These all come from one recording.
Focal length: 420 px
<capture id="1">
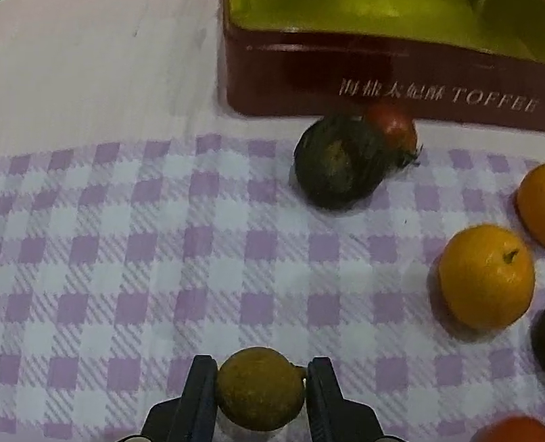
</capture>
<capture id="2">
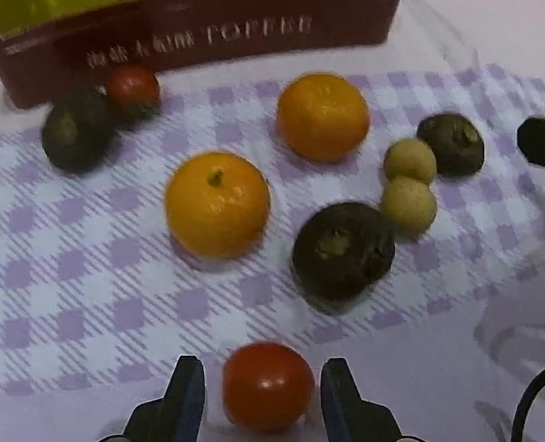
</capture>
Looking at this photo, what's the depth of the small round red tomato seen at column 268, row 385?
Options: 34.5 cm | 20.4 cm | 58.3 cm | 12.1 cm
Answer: 12.1 cm
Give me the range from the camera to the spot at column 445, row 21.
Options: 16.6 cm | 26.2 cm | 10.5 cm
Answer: 26.2 cm
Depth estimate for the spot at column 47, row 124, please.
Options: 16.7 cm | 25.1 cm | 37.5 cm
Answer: 16.7 cm
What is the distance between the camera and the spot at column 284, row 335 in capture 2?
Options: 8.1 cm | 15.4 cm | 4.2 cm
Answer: 15.4 cm
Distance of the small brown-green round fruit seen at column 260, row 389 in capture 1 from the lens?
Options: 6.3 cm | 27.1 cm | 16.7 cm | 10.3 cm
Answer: 10.3 cm
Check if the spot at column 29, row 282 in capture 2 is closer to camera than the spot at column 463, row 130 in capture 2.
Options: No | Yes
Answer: Yes
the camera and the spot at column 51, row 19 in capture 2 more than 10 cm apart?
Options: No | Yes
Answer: Yes
